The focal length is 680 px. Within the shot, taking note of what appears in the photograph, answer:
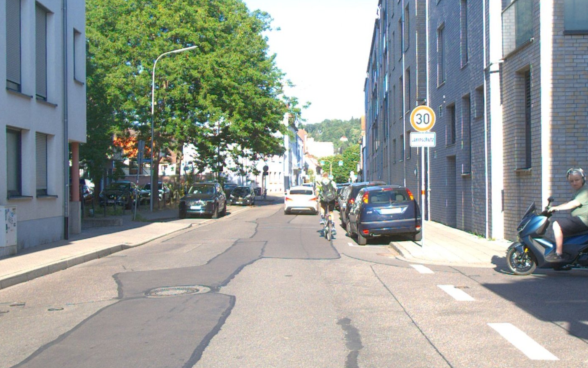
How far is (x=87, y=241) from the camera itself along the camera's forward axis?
57.2 ft

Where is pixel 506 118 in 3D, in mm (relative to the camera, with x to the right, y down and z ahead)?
(5304, -1551, 16808)

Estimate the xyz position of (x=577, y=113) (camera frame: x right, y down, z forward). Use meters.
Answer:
(5.78, -1.37, 13.71)

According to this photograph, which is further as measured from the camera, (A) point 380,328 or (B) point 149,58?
(B) point 149,58

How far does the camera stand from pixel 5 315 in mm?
7939

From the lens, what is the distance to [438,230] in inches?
829

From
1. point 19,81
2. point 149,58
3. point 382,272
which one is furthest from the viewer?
point 149,58

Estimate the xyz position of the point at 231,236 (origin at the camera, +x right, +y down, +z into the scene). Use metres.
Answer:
(-1.86, 1.49, 20.18)

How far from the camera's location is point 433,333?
667 cm

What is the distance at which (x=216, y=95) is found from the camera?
132ft

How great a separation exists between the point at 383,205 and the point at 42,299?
10.1 meters

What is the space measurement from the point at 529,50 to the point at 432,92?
10.8 meters

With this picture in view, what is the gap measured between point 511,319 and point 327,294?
8.67 feet

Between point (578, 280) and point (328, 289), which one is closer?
point (328, 289)

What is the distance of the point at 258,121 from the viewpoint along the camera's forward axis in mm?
49128

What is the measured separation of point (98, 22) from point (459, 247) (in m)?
30.3

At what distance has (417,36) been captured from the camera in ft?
97.1

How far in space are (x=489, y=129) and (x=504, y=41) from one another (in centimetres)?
213

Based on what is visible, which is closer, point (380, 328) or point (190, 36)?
point (380, 328)

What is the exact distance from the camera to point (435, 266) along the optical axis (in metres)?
12.3

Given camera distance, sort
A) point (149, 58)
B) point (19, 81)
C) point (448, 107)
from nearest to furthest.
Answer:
point (19, 81), point (448, 107), point (149, 58)

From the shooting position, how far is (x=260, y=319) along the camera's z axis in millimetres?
7410

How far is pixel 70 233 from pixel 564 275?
566 inches
